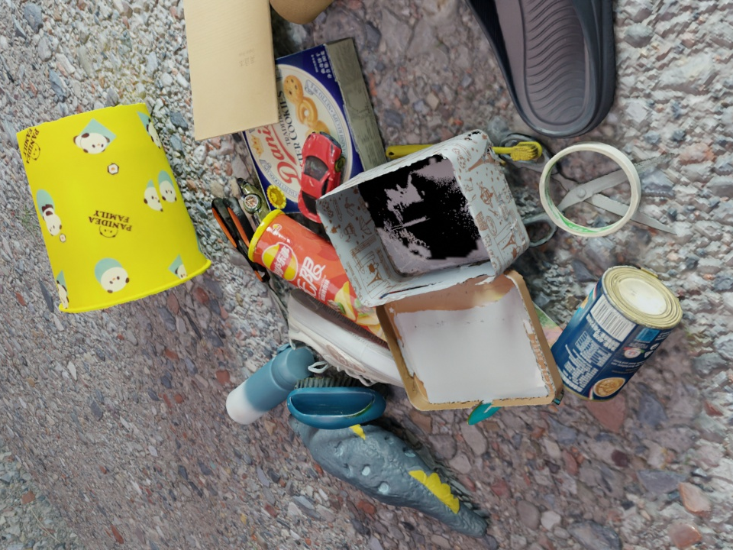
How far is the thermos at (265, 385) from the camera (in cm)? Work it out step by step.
Edges: (230, 418), (311, 351)
Real size across the line of sight ≈ 16.2 cm
Apparent size = √((311 - 230)² + (418 - 351)²) = 105 px
Focal length ≈ 700 px
Distance = focal length × real size / apparent size = 700 × 16.2 / 105 = 108.0 cm
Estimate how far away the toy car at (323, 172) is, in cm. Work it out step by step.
Edges: (324, 132), (317, 222)
Real size across the line of sight ≈ 10.0 cm
Apparent size = √((324 - 317)² + (222 - 132)²) = 90 px
Distance = focal length × real size / apparent size = 700 × 10.0 / 90 = 77.8 cm
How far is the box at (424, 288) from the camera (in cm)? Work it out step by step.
Edges: (397, 158), (496, 406)
Real size across the line of sight ≈ 26.5 cm
Apparent size = √((496 - 397)² + (406 - 158)²) = 267 px
Distance = focal length × real size / apparent size = 700 × 26.5 / 267 = 69.5 cm
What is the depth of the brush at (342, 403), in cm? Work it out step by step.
Edges: (286, 403), (386, 403)
Real size across the line of sight ≈ 13.6 cm
Apparent size = 386 - 286 = 100 px
Distance = focal length × real size / apparent size = 700 × 13.6 / 100 = 95.2 cm
